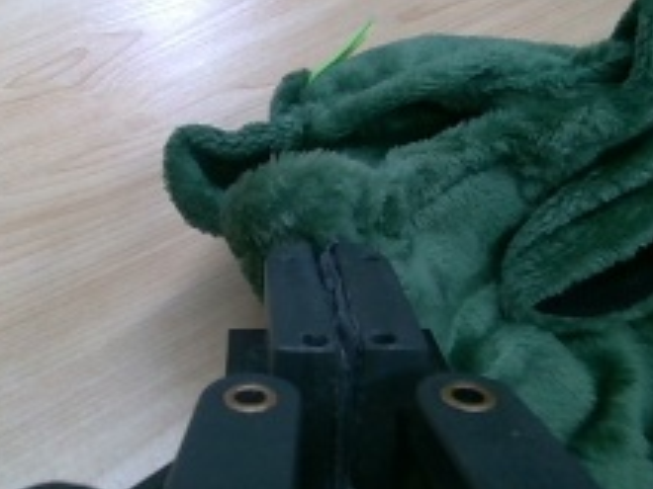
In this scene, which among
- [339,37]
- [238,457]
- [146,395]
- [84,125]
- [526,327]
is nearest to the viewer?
[238,457]

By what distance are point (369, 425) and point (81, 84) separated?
0.705 ft

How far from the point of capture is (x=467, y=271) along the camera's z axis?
0.153m

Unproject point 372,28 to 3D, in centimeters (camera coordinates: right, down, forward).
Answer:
(2.0, -9.9, 30.1)

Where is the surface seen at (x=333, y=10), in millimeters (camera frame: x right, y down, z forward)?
(3, -109, 304)

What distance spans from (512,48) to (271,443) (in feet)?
0.431

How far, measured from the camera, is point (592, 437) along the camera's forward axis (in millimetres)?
169

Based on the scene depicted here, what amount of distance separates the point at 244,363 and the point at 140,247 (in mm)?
133

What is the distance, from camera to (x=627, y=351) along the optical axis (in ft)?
0.558

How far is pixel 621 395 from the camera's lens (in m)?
0.164

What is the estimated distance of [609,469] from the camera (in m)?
0.165

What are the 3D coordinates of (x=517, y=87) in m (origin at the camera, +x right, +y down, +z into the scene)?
(0.044, -0.036, 0.155)

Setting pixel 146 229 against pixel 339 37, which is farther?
pixel 339 37

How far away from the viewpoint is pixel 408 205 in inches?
5.25

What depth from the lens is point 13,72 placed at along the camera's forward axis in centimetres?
24.6

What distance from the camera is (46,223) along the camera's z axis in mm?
210

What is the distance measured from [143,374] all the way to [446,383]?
13.2 centimetres

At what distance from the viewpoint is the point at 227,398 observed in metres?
0.073

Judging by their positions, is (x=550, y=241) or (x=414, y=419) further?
(x=550, y=241)

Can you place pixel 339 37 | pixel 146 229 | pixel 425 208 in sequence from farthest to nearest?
pixel 339 37 > pixel 146 229 > pixel 425 208

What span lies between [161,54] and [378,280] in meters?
0.205

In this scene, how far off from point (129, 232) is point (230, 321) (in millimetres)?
48

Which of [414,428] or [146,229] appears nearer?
[414,428]
